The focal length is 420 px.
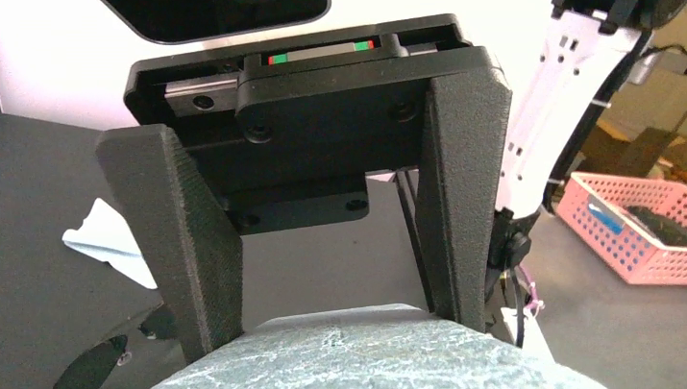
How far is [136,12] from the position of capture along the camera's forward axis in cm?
9.6

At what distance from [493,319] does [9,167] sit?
662 mm

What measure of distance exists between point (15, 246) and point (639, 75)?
910mm

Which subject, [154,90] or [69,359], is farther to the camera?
[69,359]

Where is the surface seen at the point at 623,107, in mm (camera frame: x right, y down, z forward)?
(1827, -571, 2745)

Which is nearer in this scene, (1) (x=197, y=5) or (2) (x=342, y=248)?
(1) (x=197, y=5)

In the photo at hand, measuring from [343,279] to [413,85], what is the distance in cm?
44.3

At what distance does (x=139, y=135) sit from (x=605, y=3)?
15.09 inches

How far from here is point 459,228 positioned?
0.097 m

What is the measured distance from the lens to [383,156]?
4.71 inches

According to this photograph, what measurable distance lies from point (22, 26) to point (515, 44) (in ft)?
2.544

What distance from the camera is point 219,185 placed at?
0.124m

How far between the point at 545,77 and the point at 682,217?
0.676m

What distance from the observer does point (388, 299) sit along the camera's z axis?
505mm

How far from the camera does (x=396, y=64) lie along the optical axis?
0.095 m

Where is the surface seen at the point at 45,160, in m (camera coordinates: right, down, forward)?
(-0.422, -0.047, 0.583)

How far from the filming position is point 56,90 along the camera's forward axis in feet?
2.273

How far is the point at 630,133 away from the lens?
2841mm

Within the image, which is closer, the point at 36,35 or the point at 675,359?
the point at 675,359

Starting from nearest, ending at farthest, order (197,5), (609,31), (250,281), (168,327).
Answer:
1. (197,5)
2. (609,31)
3. (168,327)
4. (250,281)

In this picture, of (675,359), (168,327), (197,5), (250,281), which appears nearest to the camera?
(197,5)

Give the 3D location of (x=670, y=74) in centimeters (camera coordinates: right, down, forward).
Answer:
(203.7, -74.8, 262.4)

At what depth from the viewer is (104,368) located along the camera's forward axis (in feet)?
1.091
